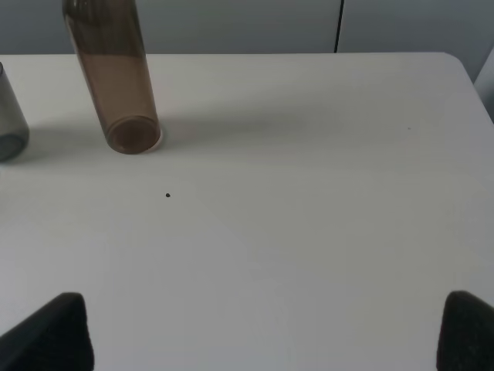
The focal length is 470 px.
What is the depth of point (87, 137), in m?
0.550
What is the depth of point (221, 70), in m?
0.643
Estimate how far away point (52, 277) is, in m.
0.421
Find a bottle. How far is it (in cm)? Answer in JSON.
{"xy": [103, 27], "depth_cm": 39.7}
